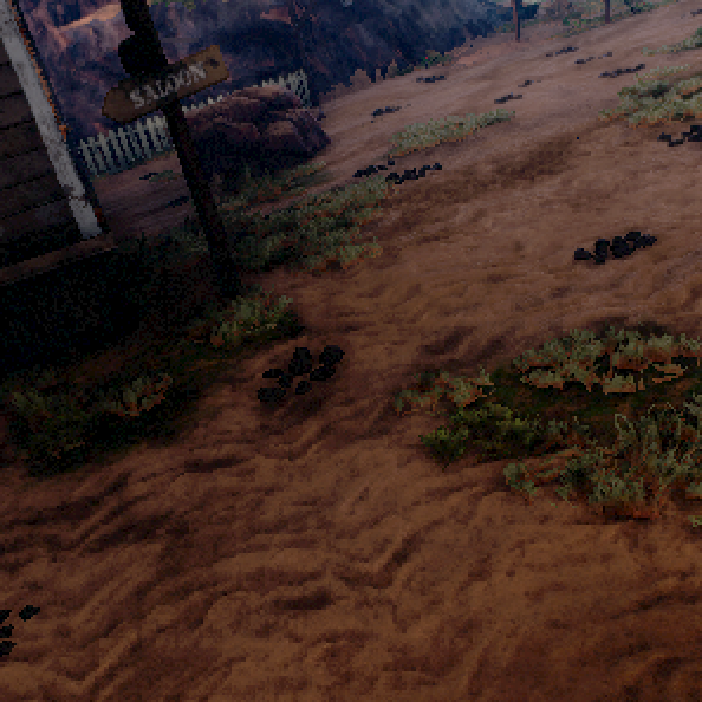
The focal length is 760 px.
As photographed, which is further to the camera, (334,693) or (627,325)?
(627,325)

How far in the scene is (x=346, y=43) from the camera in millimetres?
24873

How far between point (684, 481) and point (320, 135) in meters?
13.5

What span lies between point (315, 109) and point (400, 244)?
13132mm

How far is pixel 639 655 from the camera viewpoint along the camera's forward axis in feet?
8.54

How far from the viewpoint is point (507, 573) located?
3.18 m

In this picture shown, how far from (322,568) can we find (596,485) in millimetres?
1384

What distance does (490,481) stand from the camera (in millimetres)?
3935

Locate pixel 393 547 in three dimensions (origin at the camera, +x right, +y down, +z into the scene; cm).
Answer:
(20, 95, 350)

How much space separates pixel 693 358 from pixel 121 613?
3.55 metres

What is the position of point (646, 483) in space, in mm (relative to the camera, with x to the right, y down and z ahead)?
(1396, 643, 3551)

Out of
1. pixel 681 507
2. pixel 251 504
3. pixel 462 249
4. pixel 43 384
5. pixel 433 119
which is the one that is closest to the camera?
pixel 681 507

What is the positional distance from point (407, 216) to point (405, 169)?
2.92m

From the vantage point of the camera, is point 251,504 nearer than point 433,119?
Yes

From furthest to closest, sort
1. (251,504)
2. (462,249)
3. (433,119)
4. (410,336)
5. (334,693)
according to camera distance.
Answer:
(433,119) → (462,249) → (410,336) → (251,504) → (334,693)

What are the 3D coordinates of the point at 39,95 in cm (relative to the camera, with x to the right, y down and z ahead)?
(-263, -206, 683)

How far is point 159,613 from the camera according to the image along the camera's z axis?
3405 mm

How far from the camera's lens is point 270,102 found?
51.0 ft

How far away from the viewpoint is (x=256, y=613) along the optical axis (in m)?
3.26

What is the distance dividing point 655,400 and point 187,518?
270 cm

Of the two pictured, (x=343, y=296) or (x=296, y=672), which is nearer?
(x=296, y=672)

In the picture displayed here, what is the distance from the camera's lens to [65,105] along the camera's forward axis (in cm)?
2330

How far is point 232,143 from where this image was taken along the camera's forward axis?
14733 millimetres
